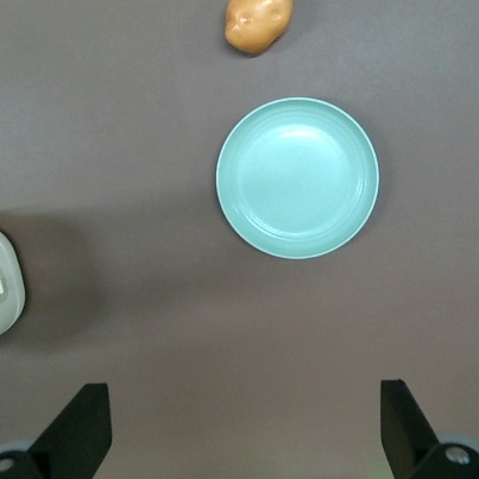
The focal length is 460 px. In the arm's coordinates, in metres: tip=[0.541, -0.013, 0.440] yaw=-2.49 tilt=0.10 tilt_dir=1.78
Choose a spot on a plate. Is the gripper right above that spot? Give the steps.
Plate: pixel (298, 168)
Going straight down, the gripper lands at: (287, 186)
Gap right in the picture ≈ 0.016 m
Gap up in the picture ≈ 0.022 m
Picture right, in the arm's axes = (cos(yaw), sin(yaw)) = (cos(-2.49), sin(-2.49)) = (-0.795, -0.606)
Picture up, in the arm's axes = (-sin(yaw), cos(yaw)) = (0.606, -0.795)
Move = gap right × picture right + gap up × picture up = 0.016 × (-0.795, -0.606) + 0.022 × (0.606, -0.795) = (0.001, -0.027) m
Goal = tip + move = (0.541, -0.013) + (0.001, -0.027) = (0.542, -0.040) m
Length of the move = √(0.001² + (-0.027)²) = 0.027 m
Lined up (within 0.02 m)? 0.027 ≥ 0.02, so no
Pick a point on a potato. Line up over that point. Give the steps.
Potato: pixel (258, 11)
Going straight down, the gripper lands at: (287, 186)
Gap right in the picture ≈ -0.026 m
Gap up in the picture ≈ 0.197 m
Picture right, in the arm's axes = (cos(yaw), sin(yaw)) = (cos(-2.49), sin(-2.49)) = (-0.795, -0.606)
Picture up, in the arm's axes = (-sin(yaw), cos(yaw)) = (0.606, -0.795)
Move = gap right × picture right + gap up × picture up = -0.026 × (-0.795, -0.606) + 0.197 × (0.606, -0.795) = (0.140, -0.141) m
Goal = tip + move = (0.541, -0.013) + (0.140, -0.141) = (0.681, -0.154) m
Length of the move = √(0.140² + (-0.141)²) = 0.199 m
Lined up before the move (within 0.02 m)? 0.199 ≥ 0.02, so no
